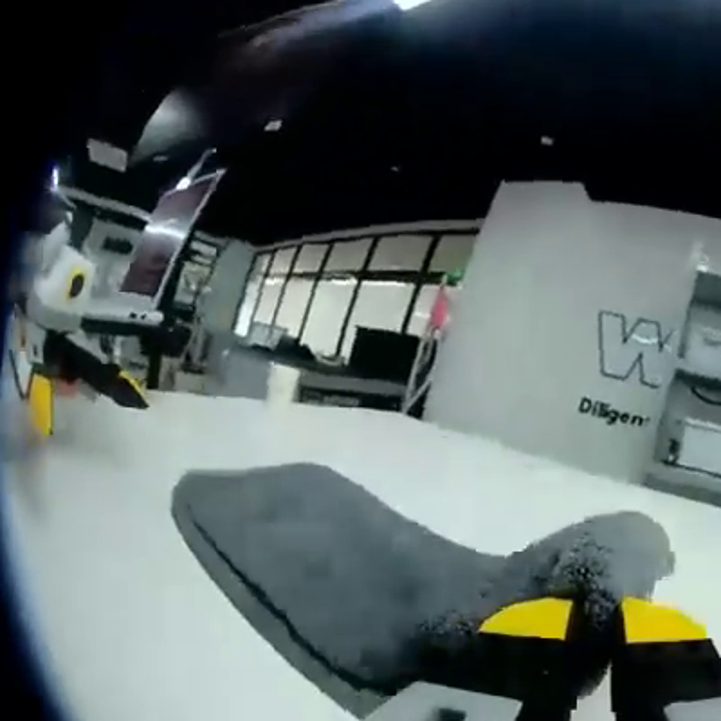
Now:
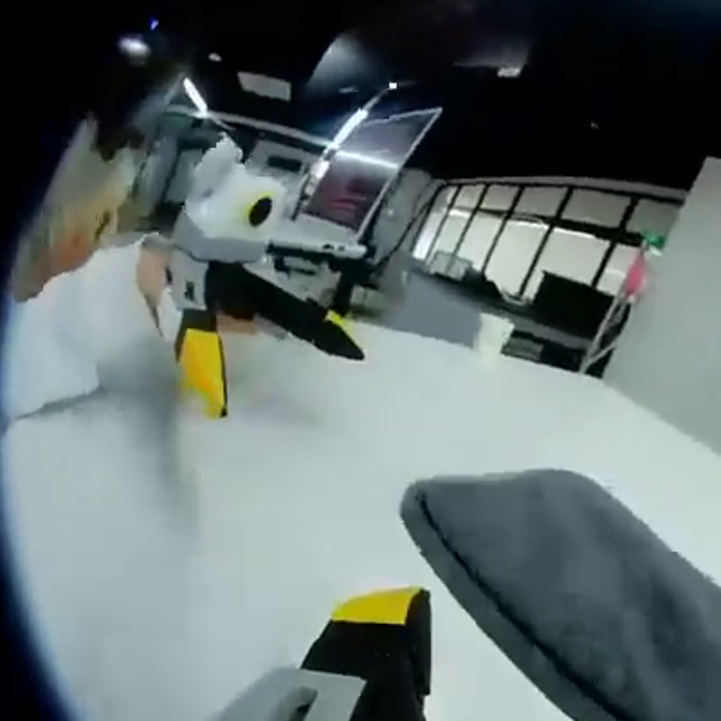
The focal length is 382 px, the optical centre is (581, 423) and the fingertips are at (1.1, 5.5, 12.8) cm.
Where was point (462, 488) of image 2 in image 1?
[212, 484]
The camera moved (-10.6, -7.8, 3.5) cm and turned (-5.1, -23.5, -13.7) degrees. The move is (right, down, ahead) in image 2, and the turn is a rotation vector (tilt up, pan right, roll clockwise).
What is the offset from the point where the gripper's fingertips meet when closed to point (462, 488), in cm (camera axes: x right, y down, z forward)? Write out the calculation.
In image 1: (212, 484)
Lens distortion: too large to triangulate
Depth by eye: about 26.1 cm
Right of the camera: about -8.5 cm
Down from the camera: about 4.7 cm
From the fingertips = (right, down, depth) - fingertips = (-8.5, 4.7, 26.1) - (1.1, 5.5, 12.8) = (-9.6, -0.8, 13.3) cm
Between the fingers? no
